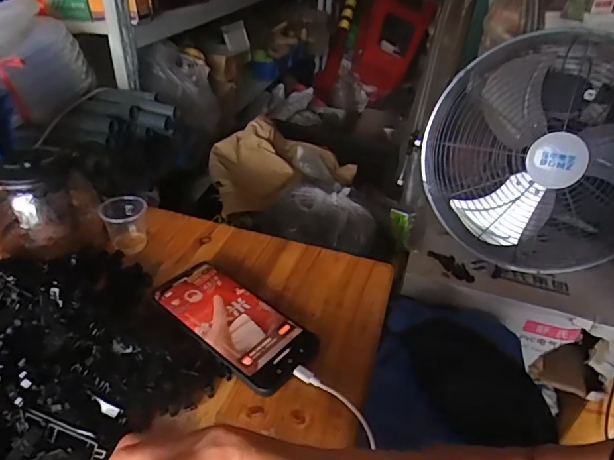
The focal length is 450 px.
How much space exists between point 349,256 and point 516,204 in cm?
44.8

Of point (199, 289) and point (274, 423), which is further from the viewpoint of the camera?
point (199, 289)

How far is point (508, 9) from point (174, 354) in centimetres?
73.1

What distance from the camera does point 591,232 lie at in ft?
3.392

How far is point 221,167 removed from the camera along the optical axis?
1049 millimetres

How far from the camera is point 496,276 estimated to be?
2.911ft

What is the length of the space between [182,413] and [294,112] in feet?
6.295

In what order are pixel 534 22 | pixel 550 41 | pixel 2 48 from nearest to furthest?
pixel 534 22 < pixel 550 41 < pixel 2 48

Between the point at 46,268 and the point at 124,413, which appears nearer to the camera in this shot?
the point at 124,413

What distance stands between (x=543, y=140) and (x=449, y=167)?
0.216 metres

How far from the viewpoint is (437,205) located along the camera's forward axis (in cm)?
92.5

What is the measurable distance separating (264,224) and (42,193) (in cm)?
53.3

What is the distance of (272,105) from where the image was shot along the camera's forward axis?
2.164m

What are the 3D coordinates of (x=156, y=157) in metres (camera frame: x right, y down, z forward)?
(-0.386, -0.187, 1.167)

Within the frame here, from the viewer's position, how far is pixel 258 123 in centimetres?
120.0

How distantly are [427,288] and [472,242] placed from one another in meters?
0.169

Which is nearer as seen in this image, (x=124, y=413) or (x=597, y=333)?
(x=124, y=413)

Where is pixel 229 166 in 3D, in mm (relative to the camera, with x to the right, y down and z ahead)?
(-185, -152, 1086)

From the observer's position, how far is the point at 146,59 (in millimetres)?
1257

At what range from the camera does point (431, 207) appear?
3.131 ft

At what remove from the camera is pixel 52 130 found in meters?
0.904

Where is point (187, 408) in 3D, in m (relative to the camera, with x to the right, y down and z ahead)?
(-0.097, 0.145, 0.369)

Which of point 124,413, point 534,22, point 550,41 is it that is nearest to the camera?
point 124,413
